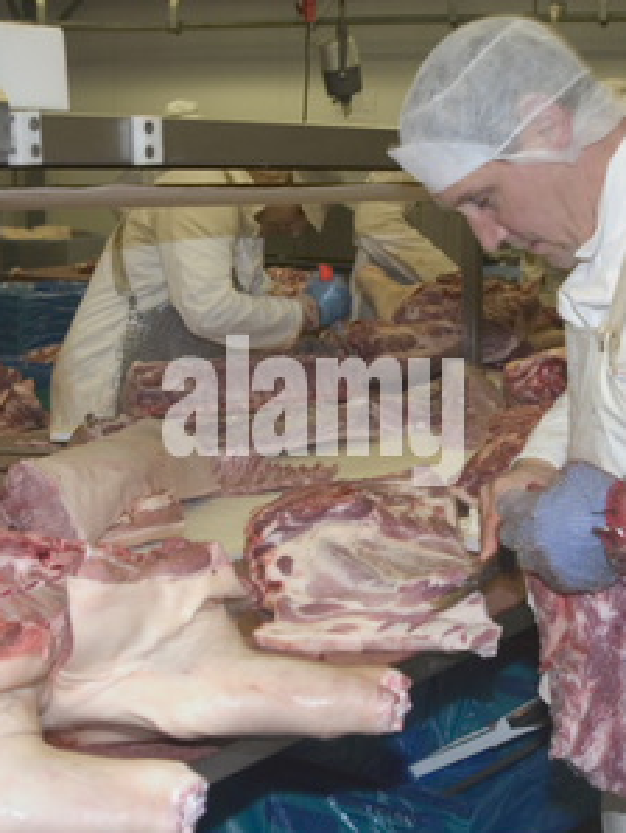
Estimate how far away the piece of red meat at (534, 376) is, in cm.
408.2
